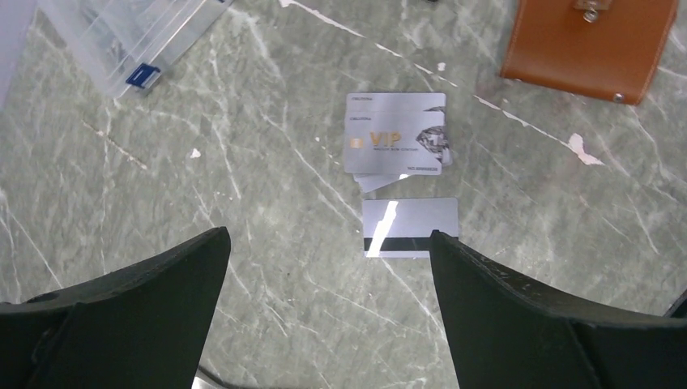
Prompt: The silver cards — how wide is it in reality?
(A) 4.5 inches
(B) 2.1 inches
(C) 9.6 inches
Response: B

Prompt: Longest side of the silver cards — how long?
(A) 6.9 inches
(B) 3.4 inches
Response: B

